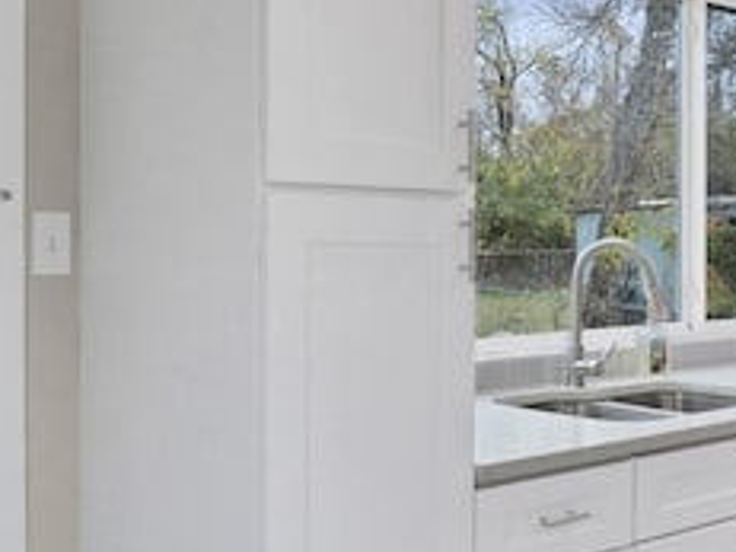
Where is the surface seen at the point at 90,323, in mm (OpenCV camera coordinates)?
(-532, 91, 2097)

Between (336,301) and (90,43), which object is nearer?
(336,301)

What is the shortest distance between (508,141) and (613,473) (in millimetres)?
1182

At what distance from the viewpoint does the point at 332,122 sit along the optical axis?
175 centimetres

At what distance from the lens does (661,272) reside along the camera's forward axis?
11.9 feet

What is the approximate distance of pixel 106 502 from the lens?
6.73 ft

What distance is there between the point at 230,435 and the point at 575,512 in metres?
0.75

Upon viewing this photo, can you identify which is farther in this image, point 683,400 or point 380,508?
point 683,400

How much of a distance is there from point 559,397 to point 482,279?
0.40m

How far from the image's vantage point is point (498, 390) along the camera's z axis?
293 cm

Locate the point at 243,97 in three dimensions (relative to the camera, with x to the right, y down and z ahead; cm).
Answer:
(-19, -27, 170)

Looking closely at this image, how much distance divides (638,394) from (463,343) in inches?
48.4

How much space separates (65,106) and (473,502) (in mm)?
1064

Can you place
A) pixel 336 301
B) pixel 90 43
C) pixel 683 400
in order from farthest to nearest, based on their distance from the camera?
pixel 683 400 → pixel 90 43 → pixel 336 301

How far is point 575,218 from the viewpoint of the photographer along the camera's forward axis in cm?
332

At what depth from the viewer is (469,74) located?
194cm

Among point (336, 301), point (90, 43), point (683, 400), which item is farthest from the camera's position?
point (683, 400)

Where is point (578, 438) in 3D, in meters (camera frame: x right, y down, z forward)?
(0.41, 0.32, 2.23)

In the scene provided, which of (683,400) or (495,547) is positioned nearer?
(495,547)

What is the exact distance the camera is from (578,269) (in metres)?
2.98

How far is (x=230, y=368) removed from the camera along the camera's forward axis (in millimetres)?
1735

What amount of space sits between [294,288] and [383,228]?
208mm

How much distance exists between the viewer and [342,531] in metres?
1.78
